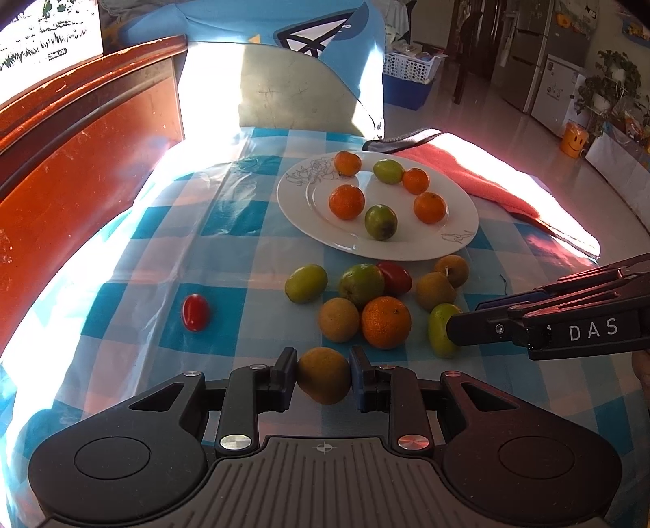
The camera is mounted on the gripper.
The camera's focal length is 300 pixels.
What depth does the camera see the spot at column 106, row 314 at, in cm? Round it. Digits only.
20
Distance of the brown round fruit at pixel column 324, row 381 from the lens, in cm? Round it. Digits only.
13
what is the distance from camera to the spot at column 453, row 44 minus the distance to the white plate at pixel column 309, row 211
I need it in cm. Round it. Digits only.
277
